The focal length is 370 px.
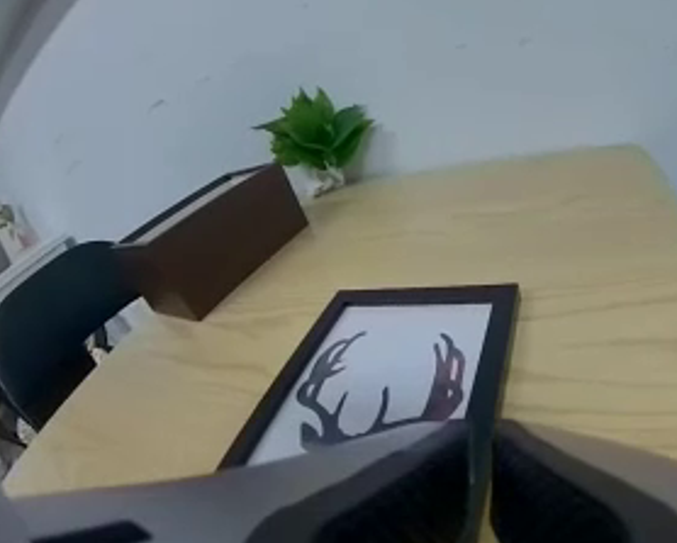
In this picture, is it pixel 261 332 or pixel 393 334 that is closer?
pixel 393 334

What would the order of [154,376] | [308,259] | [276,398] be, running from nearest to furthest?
[276,398] → [154,376] → [308,259]

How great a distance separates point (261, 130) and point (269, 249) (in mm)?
303

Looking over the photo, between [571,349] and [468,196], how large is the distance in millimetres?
276

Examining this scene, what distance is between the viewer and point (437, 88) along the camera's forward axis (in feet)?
1.606

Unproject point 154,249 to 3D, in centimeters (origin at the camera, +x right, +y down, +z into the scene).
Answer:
(-19.2, -2.0, 39.7)

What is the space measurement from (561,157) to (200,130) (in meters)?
0.727

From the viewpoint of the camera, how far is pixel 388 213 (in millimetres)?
474

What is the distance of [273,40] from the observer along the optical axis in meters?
0.590

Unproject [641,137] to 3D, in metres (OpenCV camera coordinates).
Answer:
(0.395, -0.184, 0.360)

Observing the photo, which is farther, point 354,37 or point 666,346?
point 354,37

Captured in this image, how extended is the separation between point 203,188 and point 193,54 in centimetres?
34.8

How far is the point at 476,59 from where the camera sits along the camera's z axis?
435 millimetres

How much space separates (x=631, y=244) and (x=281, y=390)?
30.0 centimetres

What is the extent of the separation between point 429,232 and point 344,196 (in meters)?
0.243

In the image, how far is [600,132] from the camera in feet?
1.284

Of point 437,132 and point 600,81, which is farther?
point 437,132

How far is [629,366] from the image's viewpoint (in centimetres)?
16.3

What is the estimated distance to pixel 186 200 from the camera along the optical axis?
546 mm

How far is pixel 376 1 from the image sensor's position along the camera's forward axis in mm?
465

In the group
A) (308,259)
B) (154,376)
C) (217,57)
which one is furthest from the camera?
(217,57)

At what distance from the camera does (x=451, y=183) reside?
48.0 centimetres

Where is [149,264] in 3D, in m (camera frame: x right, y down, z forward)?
(-0.205, -0.006, 0.413)
